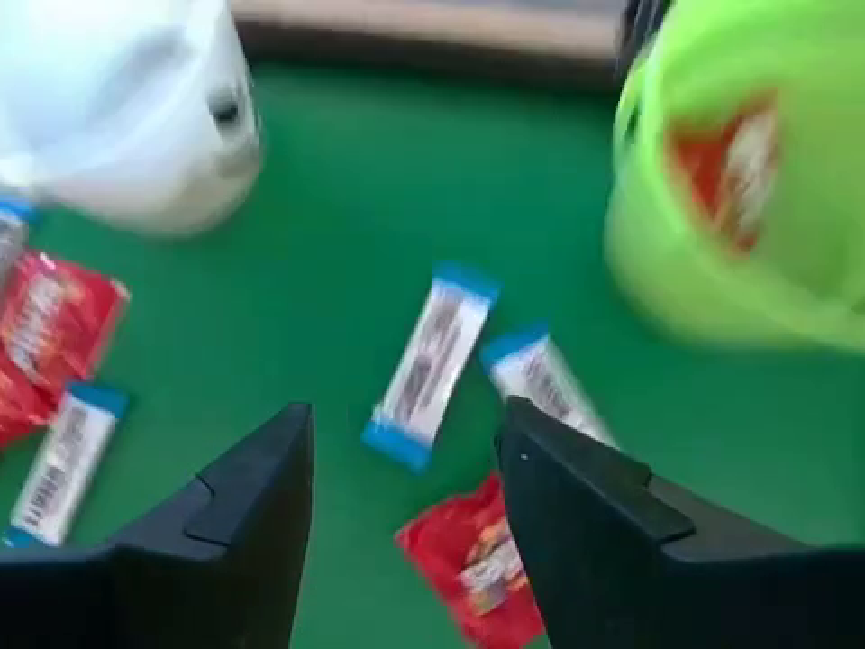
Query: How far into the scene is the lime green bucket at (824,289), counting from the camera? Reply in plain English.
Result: 26.6cm or so.
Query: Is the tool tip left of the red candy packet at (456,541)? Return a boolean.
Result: true
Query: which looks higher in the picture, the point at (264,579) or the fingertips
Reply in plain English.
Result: The fingertips are higher in the picture.
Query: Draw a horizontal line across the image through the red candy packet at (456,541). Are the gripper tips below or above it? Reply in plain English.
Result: The gripper tips appear above the red candy packet at (456,541) in the image.
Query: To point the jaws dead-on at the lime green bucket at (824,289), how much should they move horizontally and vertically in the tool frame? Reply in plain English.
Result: The gripper should go 20.3cm to the right and 2.2cm down.
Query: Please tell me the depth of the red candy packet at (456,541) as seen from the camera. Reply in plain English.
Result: 26.9cm from the camera.
